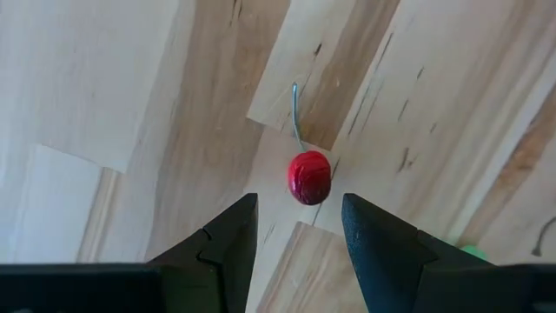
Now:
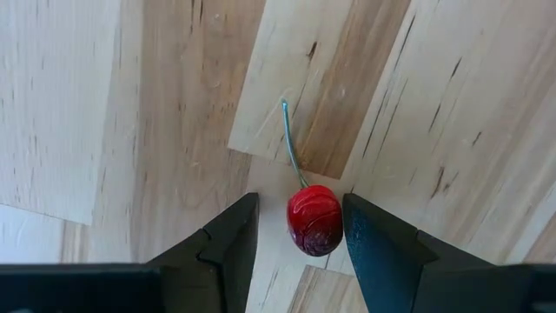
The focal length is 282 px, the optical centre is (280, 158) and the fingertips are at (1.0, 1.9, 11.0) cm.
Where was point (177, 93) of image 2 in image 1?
[213, 71]
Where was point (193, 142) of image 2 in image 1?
[219, 110]
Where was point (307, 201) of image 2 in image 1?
[305, 160]
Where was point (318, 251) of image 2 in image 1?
[311, 200]
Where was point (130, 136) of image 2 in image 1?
[171, 102]
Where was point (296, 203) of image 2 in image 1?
[296, 161]
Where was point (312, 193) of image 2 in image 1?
[309, 155]
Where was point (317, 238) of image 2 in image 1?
[311, 189]
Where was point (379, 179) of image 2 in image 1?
[359, 154]
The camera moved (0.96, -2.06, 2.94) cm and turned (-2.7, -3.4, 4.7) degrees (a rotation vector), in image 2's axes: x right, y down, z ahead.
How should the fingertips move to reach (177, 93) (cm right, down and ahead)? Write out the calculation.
Match in image 1: (213, 71)
Lens distortion: small
With the camera's turn undone = (213, 71) rotated by (2.7, 3.4, -4.7) degrees = (222, 63)
Shift in x = 222 - 177 = 45 px
Pixels from centre = 222 - 280 = -58 px
Depth = (focal length * move right - pixels from centre * move ahead) / shift = (282 * 0.96 - (-58) * 2.94) / 45 = (270.72 - (-170.52)) / 45 = 441.24 / 45 = 9.8 cm
Right of the camera = (x - centre x) * depth / focal length = (177 - 280) * 9.8 / 282 = -3.6 cm
Down from the camera = (y - centre y) * depth / focal length = (93 - 158) * 9.8 / 282 = -2.3 cm
From the fingertips = (right, down, depth) - fingertips = (-3.6, -2.3, 9.8) - (1.0, 1.9, 11.0) = (-4.6, -4.2, -1.2) cm
Is that point where the fingertips would close? no
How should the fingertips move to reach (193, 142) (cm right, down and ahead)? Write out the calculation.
Match in image 1: (219, 110)
Lens distortion: small
With the camera's turn undone = (219, 110) rotated by (2.7, 3.4, -4.7) degrees = (232, 101)
Shift in y = 101 - 142 = -41 px
Pixels from centre = 101 - 158 = -57 px
Depth = (focal length * move down - pixels from centre * move ahead) / shift = (282 * (-2.06) - (-57) * 2.94) / (-41) = (-580.92 - (-167.58)) / (-41) = -413.34 / (-41) = 10.1 cm
Right of the camera = (x - centre x) * depth / focal length = (193 - 280) * 10.1 / 282 = -3.1 cm
Down from the camera = (y - centre y) * depth / focal length = (142 - 158) * 10.1 / 282 = -0.6 cm
From the fingertips = (right, down, depth) - fingertips = (-3.1, -0.6, 10.1) - (1.0, 1.9, 11.0) = (-4.1, -2.5, -0.9) cm
Is that point where the fingertips would close? no
